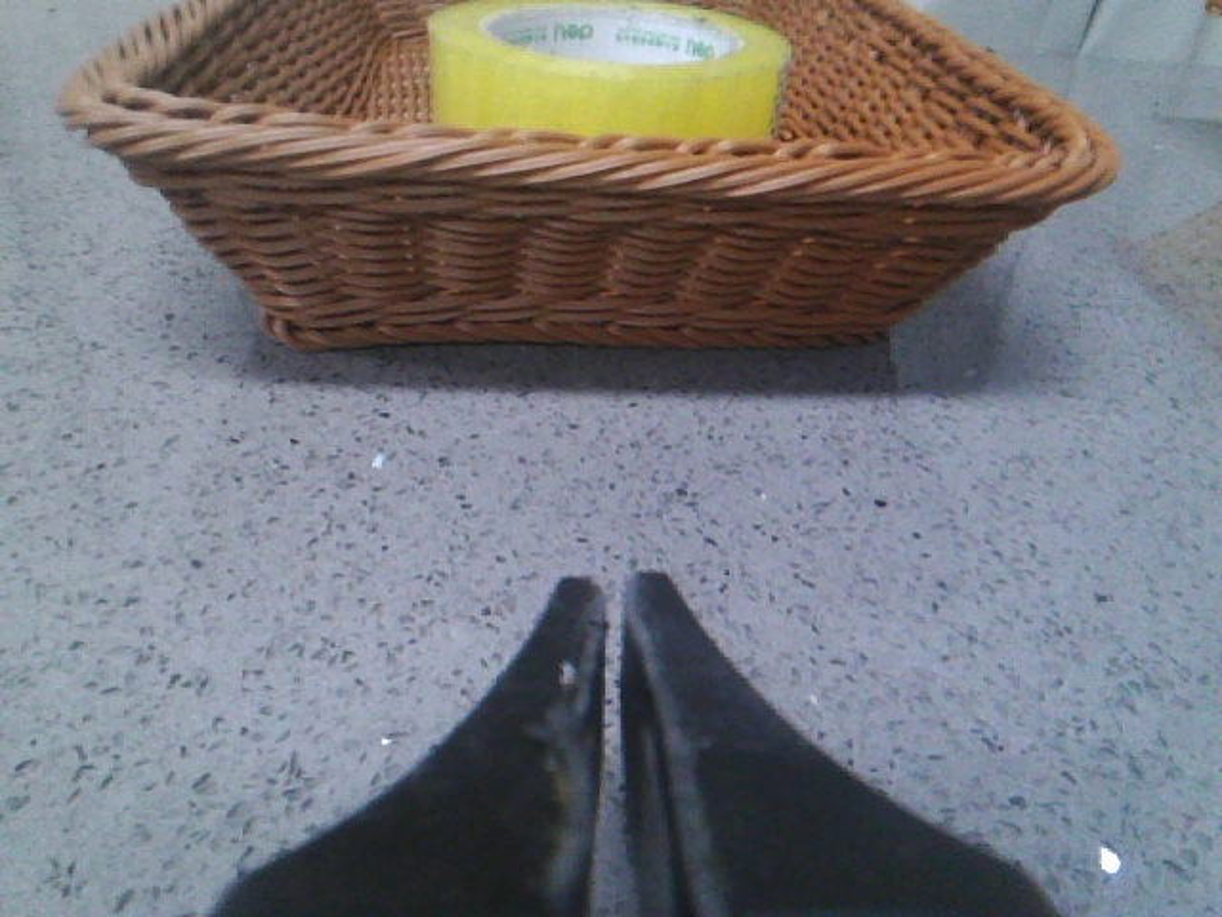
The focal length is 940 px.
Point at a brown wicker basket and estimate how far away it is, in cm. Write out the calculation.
Pixel: (575, 218)
Edges: (132, 173), (1114, 173)
Size in pixels = 1114 - 132 = 982 px
True size ≈ 21.3 cm
Depth = focal length × true size / size in pixels = 940 × 21.3 / 982 = 20.4 cm
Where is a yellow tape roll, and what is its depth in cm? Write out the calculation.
Pixel: (606, 69)
Edges: (431, 64), (784, 72)
Size in pixels = √((784 - 431)² + (72 - 64)²) = 353 px
True size ≈ 10.2 cm
Depth = focal length × true size / size in pixels = 940 × 10.2 / 353 = 27.2 cm
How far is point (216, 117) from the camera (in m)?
0.189
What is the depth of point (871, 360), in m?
0.266
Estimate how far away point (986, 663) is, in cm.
17.7
